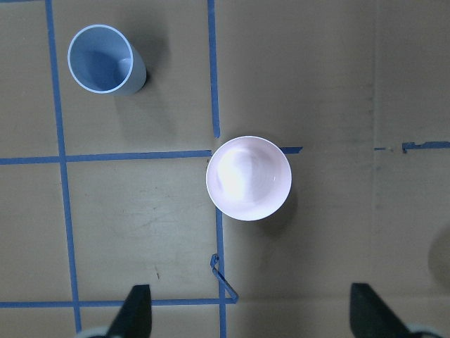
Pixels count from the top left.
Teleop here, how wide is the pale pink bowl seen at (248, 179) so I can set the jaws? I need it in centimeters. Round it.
About 12 centimeters across.
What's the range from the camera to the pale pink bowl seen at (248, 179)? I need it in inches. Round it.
About 20 inches from the camera.
